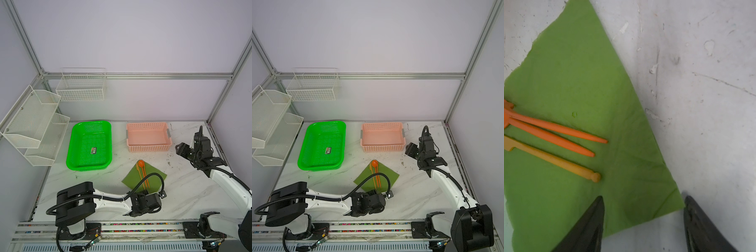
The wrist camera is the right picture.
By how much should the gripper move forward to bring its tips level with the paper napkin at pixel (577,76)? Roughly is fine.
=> 8 cm ahead.
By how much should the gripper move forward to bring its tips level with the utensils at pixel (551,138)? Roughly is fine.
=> 6 cm ahead.
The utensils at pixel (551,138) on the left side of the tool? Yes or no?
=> yes
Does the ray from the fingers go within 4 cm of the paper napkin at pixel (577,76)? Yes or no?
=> no
